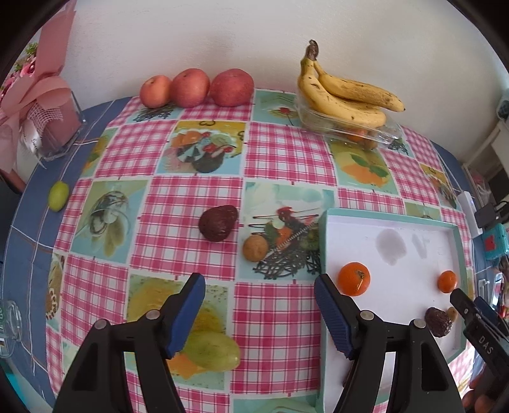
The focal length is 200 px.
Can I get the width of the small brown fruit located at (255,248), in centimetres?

2.4 centimetres

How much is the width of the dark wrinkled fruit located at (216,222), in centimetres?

3.4 centimetres

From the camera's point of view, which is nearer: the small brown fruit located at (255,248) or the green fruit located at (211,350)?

The green fruit

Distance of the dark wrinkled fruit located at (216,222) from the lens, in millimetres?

185 millimetres

